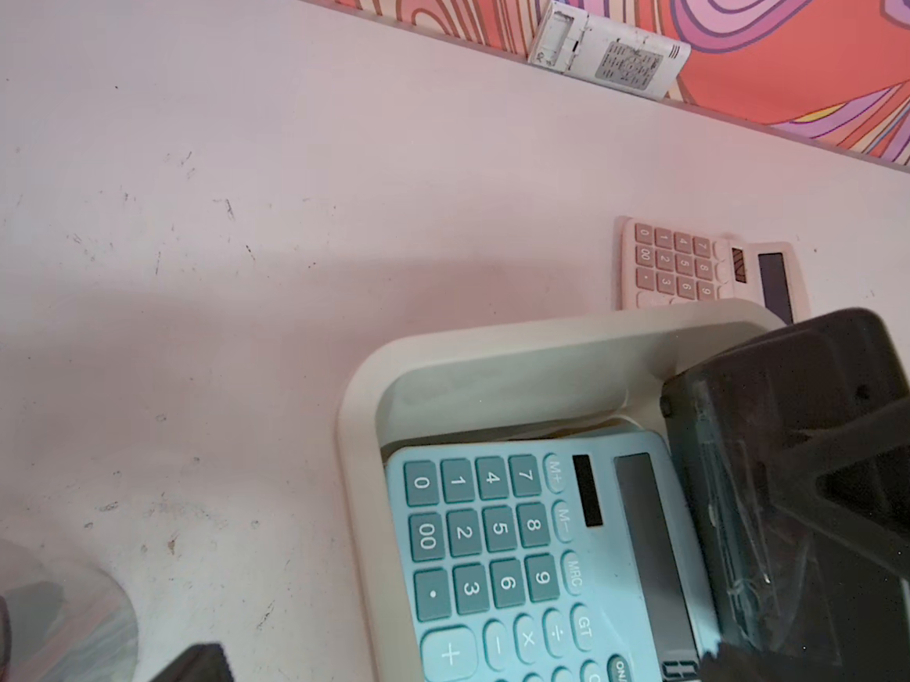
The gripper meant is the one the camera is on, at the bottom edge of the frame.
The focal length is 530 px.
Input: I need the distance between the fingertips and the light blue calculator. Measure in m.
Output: About 0.124 m
